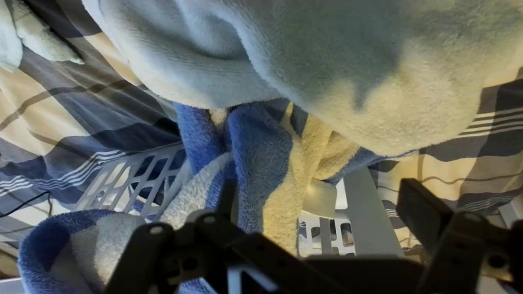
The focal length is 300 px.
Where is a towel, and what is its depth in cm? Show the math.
Position in the image: (382, 64)
Endpoints: (139, 77), (492, 77)
Size in pixels = 492 - 139 = 353 px
Actual size ≈ 25.0 cm
Distance from the camera = focal length * actual size / size in pixels = 300 * 25.0 / 353 = 21.2 cm
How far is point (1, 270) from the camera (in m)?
0.977
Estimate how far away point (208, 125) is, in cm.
22.0
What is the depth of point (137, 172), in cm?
47.8
